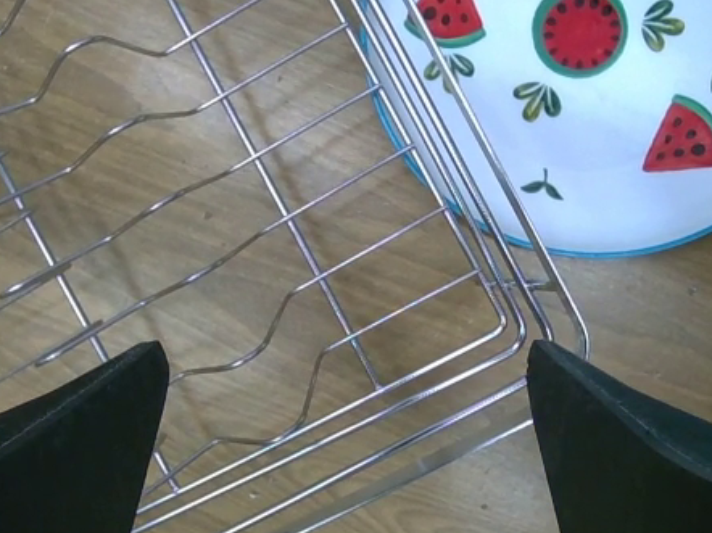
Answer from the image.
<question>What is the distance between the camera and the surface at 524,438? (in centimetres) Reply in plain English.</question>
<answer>30.2 centimetres from the camera.</answer>
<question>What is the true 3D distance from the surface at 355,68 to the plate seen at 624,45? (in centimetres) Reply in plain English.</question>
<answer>Just about 12.2 centimetres.</answer>
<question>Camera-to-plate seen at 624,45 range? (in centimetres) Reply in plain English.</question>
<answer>The plate seen at 624,45 sits about 27.9 centimetres away.</answer>
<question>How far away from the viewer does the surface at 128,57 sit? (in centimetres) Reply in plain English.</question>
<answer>The depth is 31.7 centimetres.</answer>
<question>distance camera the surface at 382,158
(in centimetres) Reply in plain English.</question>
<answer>30.3 centimetres from the camera.</answer>
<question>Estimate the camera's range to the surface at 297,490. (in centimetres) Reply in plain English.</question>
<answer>Around 31.9 centimetres.</answer>
